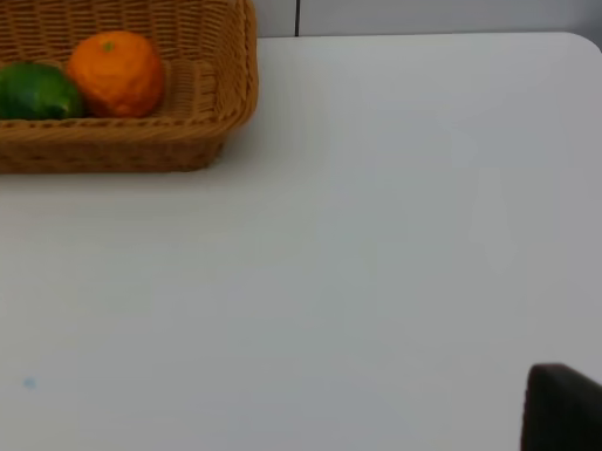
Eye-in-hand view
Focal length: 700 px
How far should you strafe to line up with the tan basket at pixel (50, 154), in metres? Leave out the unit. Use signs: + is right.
-0.132
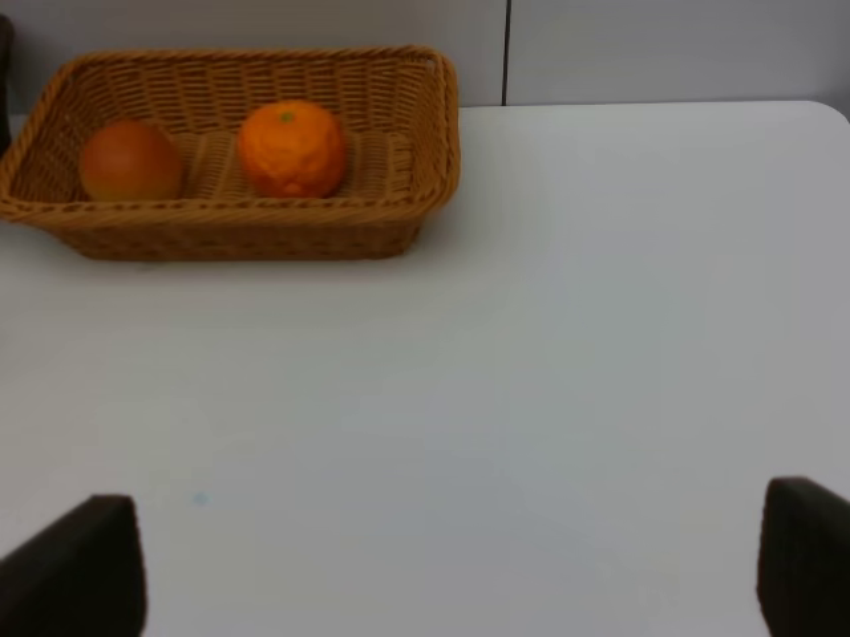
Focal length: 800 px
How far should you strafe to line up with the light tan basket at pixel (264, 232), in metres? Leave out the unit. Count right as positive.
-0.105
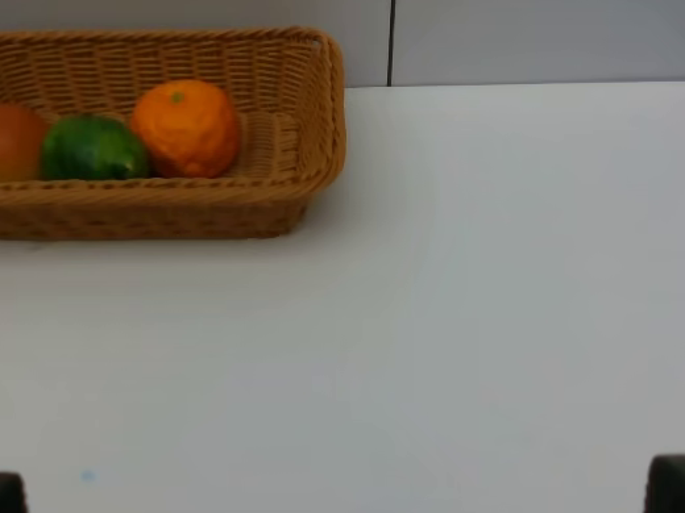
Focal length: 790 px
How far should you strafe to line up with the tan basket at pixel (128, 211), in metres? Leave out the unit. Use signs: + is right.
-0.119
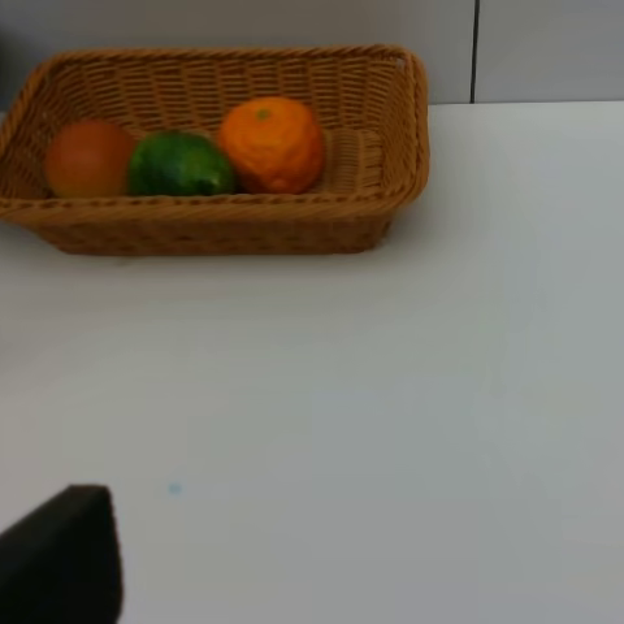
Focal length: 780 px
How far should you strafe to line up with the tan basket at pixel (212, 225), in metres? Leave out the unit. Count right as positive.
-0.120
